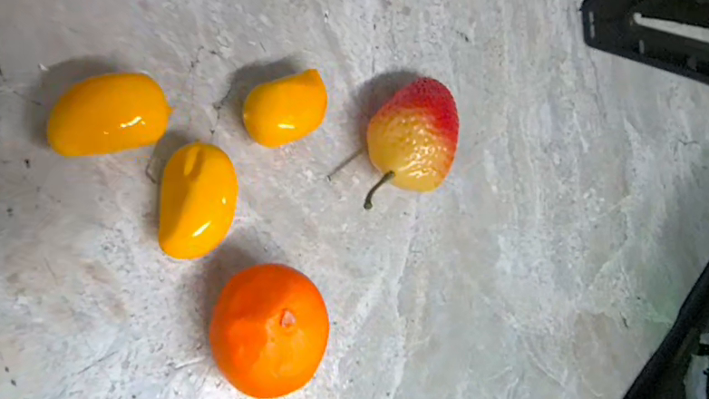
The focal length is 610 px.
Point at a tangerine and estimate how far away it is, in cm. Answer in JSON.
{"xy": [267, 321], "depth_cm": 20.3}
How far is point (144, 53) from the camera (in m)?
0.225
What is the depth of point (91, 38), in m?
0.215
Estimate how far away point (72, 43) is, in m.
0.211
